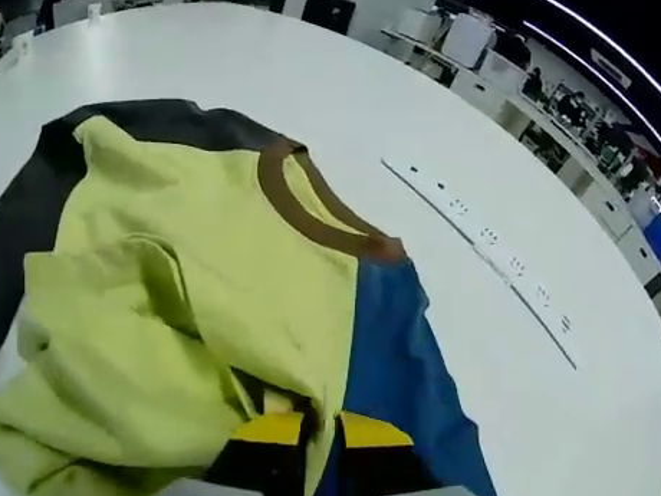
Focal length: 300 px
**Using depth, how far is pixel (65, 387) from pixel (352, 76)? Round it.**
56 cm

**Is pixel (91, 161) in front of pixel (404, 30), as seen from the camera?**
Yep

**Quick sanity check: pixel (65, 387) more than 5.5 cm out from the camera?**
Yep

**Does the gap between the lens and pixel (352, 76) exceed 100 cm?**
Nope

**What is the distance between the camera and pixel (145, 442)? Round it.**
8 cm

